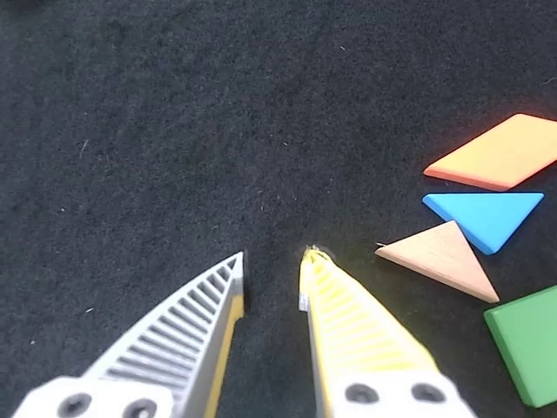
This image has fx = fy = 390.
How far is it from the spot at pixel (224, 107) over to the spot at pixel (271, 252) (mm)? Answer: 69
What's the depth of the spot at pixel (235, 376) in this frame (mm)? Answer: 148
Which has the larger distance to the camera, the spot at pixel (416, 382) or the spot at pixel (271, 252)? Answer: spot at pixel (271, 252)
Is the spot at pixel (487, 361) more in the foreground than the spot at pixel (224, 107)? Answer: Yep.
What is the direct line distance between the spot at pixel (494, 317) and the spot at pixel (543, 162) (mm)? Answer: 67
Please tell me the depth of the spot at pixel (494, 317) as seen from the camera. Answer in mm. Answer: 145
